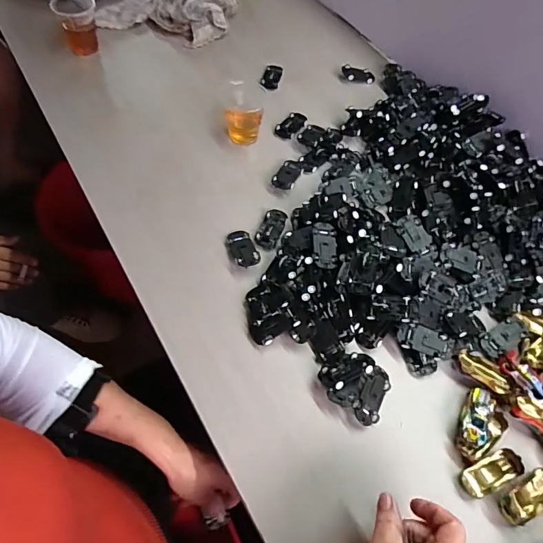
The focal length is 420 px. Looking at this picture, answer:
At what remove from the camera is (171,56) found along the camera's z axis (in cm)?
74.5

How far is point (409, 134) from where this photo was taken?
2.042ft

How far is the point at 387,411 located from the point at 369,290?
5.33 inches

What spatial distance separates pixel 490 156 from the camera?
0.59 m

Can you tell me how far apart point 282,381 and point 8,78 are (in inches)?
48.88

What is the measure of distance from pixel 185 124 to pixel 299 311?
37.9cm

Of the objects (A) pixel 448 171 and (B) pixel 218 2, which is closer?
(A) pixel 448 171

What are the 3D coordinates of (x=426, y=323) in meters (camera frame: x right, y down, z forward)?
(0.182, 0.061, 0.495)

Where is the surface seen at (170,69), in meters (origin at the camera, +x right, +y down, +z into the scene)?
(-0.175, -0.351, 0.732)

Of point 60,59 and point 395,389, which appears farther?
point 60,59

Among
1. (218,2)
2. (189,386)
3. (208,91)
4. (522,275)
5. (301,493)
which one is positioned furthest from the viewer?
(218,2)

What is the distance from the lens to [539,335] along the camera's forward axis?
50.9cm

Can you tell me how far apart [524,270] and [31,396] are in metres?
0.59

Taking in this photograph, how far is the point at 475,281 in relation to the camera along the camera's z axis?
0.53 metres

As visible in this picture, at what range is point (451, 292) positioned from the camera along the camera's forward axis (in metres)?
0.50

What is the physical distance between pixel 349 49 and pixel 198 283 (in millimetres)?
532

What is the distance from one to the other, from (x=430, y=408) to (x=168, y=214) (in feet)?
1.33

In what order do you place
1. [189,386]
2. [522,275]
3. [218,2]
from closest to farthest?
[189,386], [522,275], [218,2]

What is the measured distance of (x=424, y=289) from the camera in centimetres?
50.0

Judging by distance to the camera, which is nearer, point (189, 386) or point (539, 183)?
point (189, 386)

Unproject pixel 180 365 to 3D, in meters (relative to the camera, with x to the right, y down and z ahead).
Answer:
(-0.103, 0.106, 0.475)

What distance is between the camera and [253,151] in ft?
2.14

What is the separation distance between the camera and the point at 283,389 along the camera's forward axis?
1.525 ft
